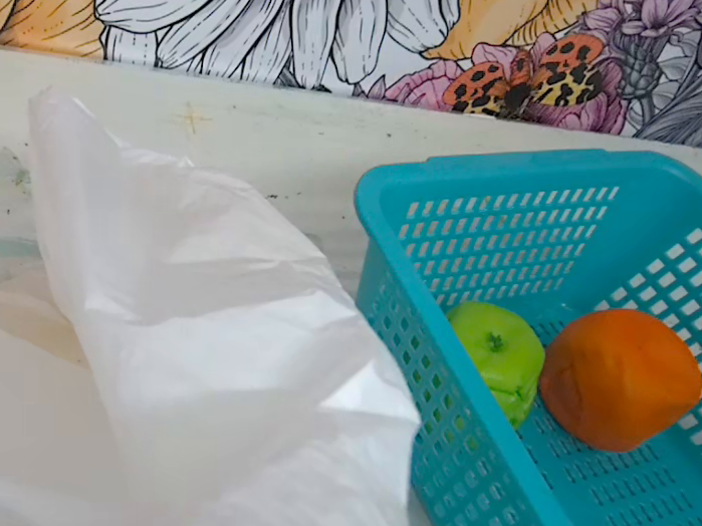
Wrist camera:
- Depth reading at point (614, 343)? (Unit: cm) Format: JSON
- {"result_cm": 44.3}
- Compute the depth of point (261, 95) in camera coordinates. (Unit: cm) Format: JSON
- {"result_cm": 58.0}
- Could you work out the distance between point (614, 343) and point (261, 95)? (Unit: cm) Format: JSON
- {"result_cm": 31.4}
